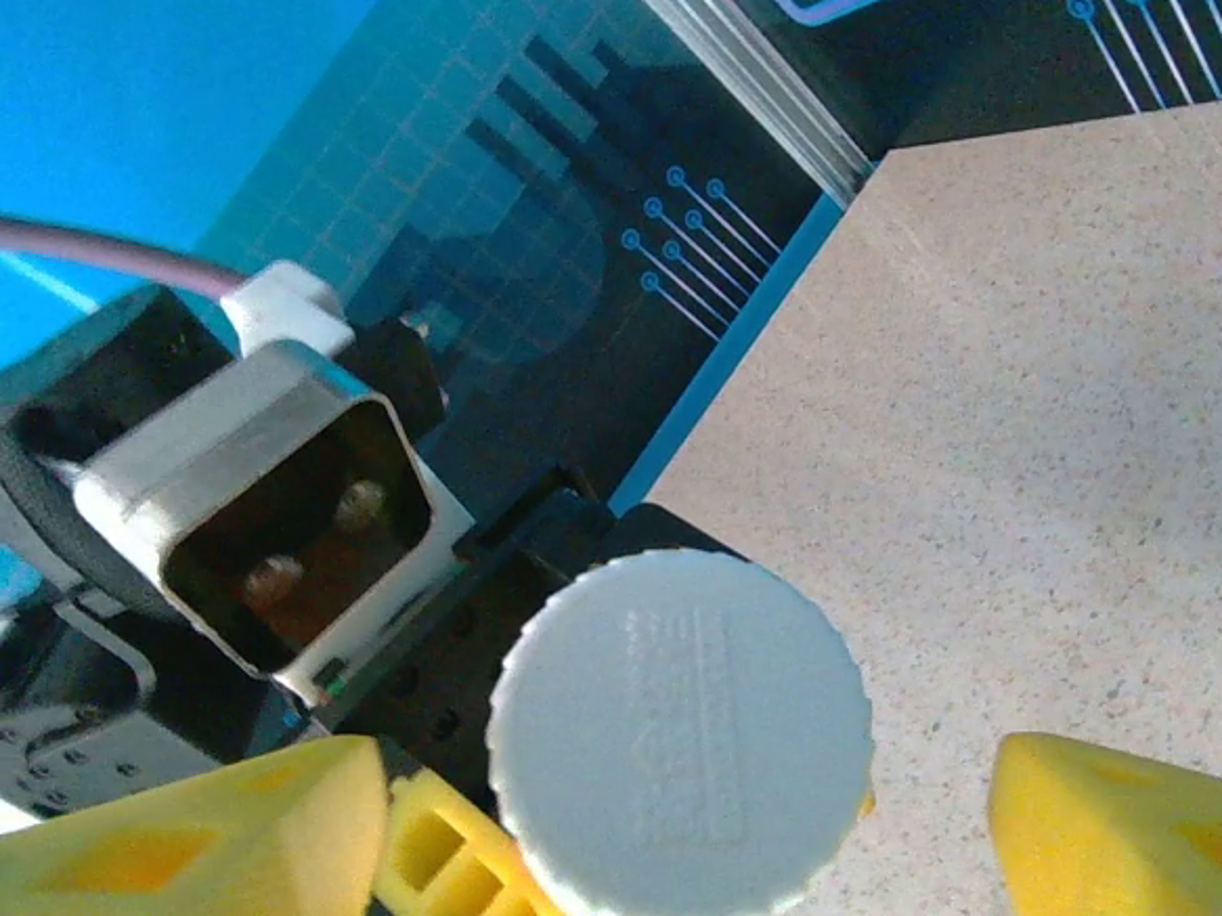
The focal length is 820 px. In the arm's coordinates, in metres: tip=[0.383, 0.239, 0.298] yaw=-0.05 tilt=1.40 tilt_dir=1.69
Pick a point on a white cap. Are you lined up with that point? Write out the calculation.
White cap: pixel (678, 736)
Where the gripper would land if it went straight down: (686, 776)
Error right in the picture ≈ 0.005 m
Error up in the picture ≈ 0.000 m
Picture right, in the arm's axes = (cos(yaw), sin(yaw)) = (cos(-0.05), sin(-0.05)) = (0.999, -0.050)
Picture up, in the arm's axes = (-sin(yaw), cos(yaw)) = (0.050, 0.999)
Move = error right · picture right + error up · picture up = 0.005 · (0.999, -0.050) + 0.000 · (0.050, 0.999) = (0.005, 0.000) m
Target = tip + move = (0.383, 0.239) + (0.005, 0.000) = (0.388, 0.239) m
Length of the move = √(0.005² + 0.000²) = 0.005 m
Lined up (within 0.02 m)? 0.005 < 0.02, so yes
